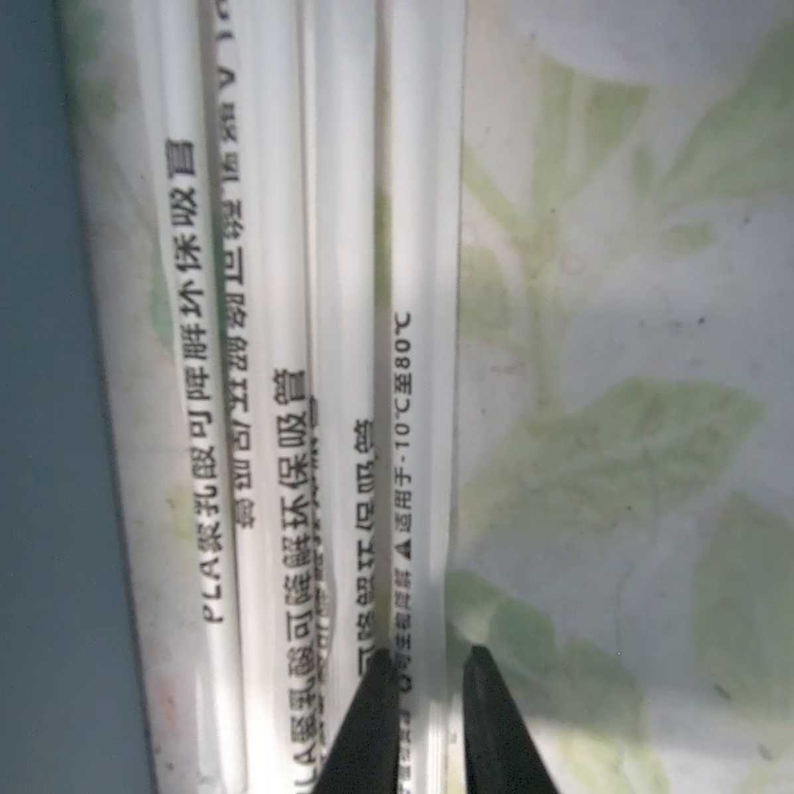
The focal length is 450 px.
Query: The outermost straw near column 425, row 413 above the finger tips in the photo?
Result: yes
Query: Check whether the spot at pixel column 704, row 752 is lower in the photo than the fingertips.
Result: yes
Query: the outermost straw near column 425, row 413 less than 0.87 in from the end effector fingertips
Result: no
